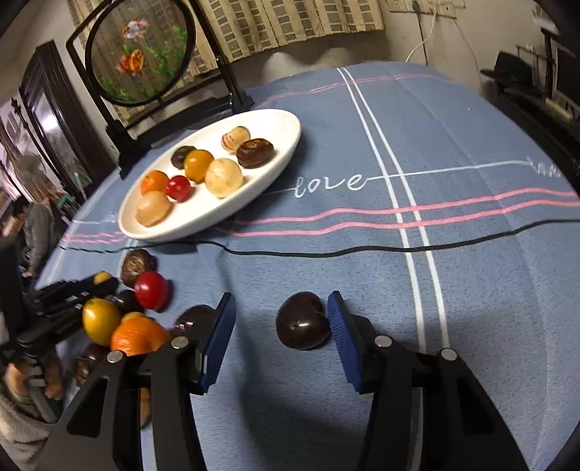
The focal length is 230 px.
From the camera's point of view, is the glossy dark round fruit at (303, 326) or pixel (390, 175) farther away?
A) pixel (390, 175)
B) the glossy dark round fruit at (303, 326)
A
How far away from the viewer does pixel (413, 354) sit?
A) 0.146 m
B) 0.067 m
B
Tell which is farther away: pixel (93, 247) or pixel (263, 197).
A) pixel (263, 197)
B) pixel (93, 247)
B
